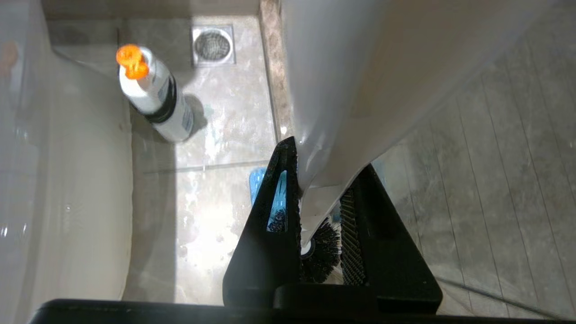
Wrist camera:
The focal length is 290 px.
**Question:** Would you mind estimating how wide the orange cap at (128, 54) is in centimeters? Roughly is fine. Say it as you would aloud.
**Answer:** Three centimetres

